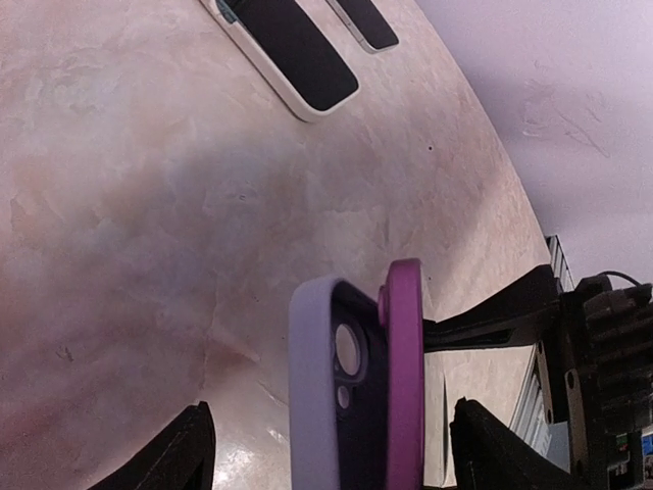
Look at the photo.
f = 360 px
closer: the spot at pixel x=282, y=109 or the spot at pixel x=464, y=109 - The spot at pixel x=282, y=109
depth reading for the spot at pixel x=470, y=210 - 34 cm
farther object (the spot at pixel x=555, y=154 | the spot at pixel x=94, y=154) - The spot at pixel x=555, y=154
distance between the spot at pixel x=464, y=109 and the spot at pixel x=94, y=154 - 42 cm
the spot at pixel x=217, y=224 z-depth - 16 cm
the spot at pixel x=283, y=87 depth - 20 cm
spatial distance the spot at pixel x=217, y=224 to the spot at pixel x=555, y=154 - 57 cm
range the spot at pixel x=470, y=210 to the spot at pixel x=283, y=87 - 23 cm
